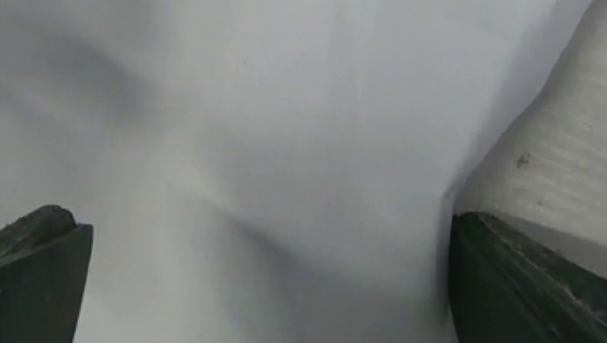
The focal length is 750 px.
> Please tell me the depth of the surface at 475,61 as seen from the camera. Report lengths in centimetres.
Around 14.6 centimetres.
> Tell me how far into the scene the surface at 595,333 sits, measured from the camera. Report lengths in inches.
Looks like 3.4 inches.
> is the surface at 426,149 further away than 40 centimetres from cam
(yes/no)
no
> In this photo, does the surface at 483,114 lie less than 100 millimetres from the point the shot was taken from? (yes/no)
no
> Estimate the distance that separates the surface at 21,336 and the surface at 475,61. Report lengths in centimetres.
About 9.5 centimetres apart.
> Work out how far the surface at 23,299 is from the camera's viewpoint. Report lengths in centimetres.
The depth is 11.4 centimetres.
